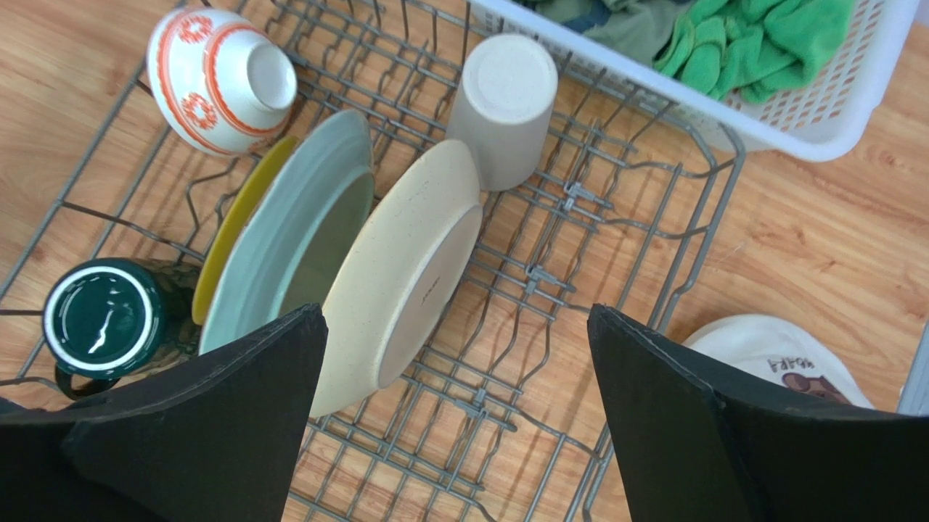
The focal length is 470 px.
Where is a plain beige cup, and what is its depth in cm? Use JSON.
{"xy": [501, 104], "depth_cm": 29.1}
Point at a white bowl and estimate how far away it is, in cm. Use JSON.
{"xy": [218, 76], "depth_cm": 32.7}
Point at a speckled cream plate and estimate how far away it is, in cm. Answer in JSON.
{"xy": [403, 272], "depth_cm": 23.7}
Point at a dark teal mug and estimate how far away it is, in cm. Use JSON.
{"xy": [104, 315], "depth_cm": 29.3}
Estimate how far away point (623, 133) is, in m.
0.445
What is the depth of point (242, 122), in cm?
34.8
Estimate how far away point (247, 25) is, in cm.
34.7
